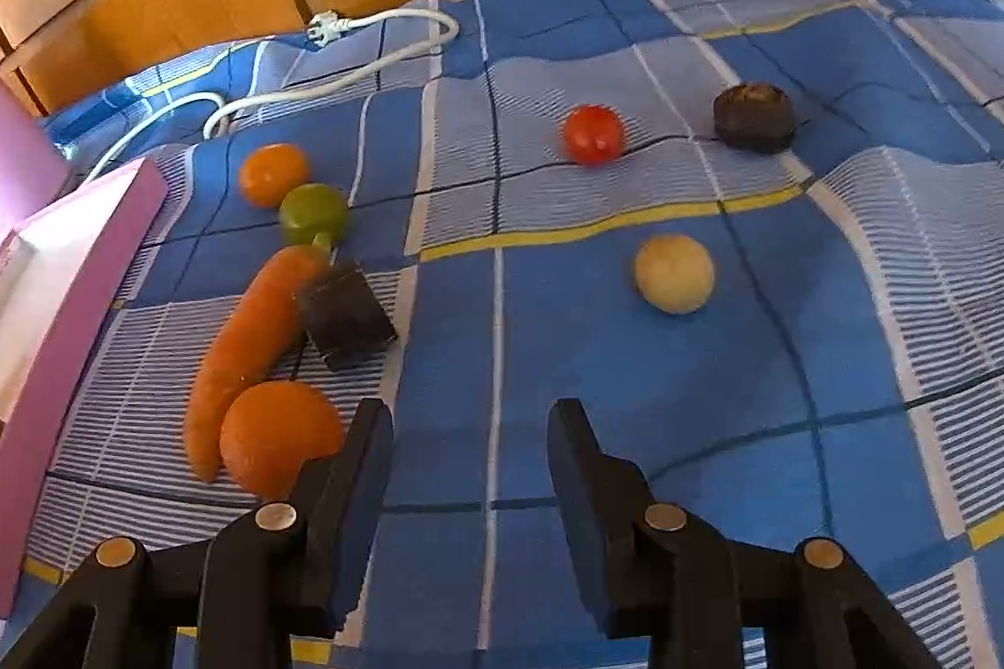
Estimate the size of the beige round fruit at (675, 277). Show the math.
Physical size ≈ 2.6 cm
Endpoints: (675, 234), (675, 314)
Size in the image = 314 - 234 = 80 px
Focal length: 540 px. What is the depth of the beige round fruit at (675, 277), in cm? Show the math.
Depth = focal length × physical size / size in the image = 540 × 2.6 / 80 = 17.6 cm
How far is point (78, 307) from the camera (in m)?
0.234
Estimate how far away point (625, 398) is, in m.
0.156
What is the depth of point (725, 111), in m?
0.219
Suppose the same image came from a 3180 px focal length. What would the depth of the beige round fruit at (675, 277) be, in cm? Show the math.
Depth = focal length × physical size / size in the image = 3180 × 2.6 / 80 = 103.3 cm
